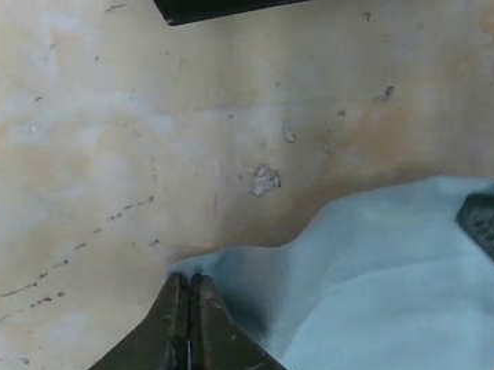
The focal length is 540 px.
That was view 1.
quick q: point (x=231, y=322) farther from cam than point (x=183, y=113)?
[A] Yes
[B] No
[B] No
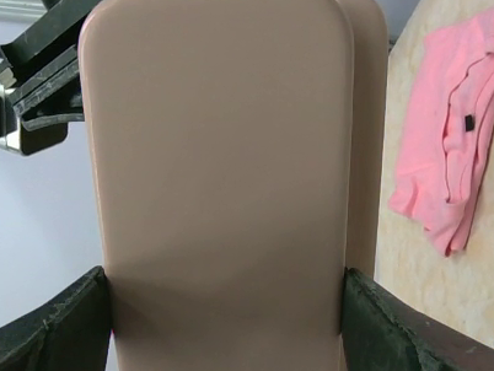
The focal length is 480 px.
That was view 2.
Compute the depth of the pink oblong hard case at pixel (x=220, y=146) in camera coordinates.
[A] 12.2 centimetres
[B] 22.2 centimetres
[A] 12.2 centimetres
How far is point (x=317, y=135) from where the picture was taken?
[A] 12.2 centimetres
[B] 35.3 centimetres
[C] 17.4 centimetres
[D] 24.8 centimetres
[A] 12.2 centimetres
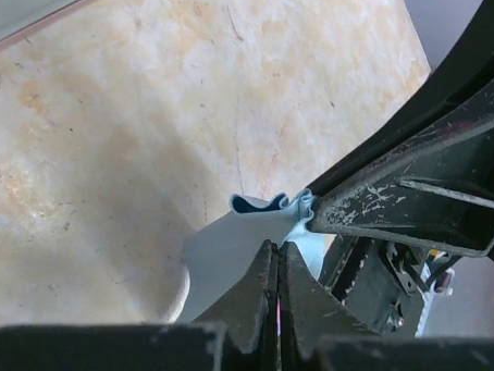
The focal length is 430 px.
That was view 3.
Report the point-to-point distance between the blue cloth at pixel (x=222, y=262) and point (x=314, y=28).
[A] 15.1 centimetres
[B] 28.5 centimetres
[B] 28.5 centimetres
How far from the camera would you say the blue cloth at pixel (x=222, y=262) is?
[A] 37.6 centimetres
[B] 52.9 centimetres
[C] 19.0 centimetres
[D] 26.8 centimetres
[C] 19.0 centimetres
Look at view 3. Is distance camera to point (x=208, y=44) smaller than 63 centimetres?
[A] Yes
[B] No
[A] Yes
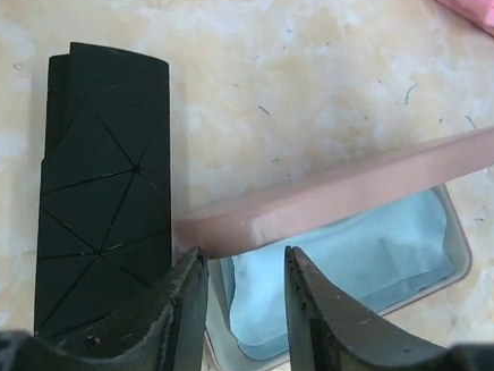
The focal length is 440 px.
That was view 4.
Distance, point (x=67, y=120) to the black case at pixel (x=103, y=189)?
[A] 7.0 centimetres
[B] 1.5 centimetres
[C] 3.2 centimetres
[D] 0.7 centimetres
[C] 3.2 centimetres
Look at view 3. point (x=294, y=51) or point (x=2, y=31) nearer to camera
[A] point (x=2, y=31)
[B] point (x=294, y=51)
[A] point (x=2, y=31)
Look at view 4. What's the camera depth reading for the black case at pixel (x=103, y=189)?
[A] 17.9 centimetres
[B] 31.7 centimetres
[A] 17.9 centimetres
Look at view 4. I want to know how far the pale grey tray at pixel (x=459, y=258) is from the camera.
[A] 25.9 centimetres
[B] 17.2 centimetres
[A] 25.9 centimetres
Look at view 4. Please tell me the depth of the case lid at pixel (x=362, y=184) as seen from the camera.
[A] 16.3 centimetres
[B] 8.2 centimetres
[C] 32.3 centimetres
[A] 16.3 centimetres
